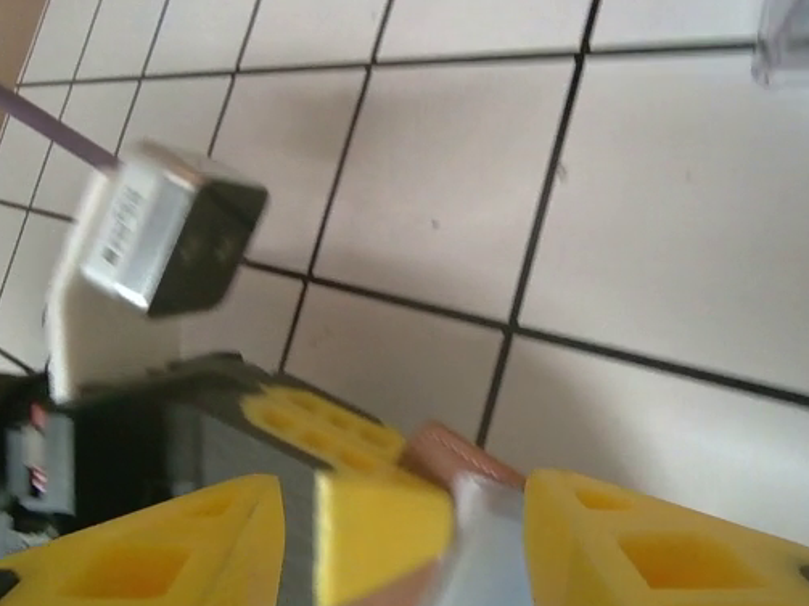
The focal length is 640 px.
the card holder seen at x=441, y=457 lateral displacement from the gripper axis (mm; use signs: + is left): -11
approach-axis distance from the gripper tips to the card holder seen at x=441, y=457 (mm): 58
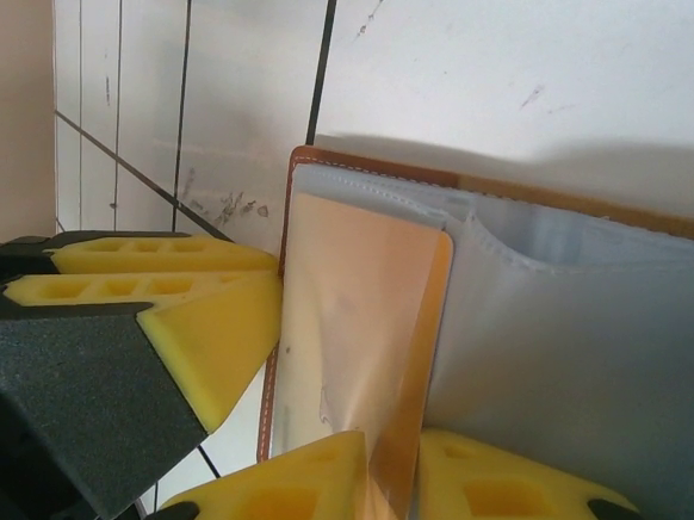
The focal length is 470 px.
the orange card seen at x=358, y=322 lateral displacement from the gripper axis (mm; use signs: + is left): +7
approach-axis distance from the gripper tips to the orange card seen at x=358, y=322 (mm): 17
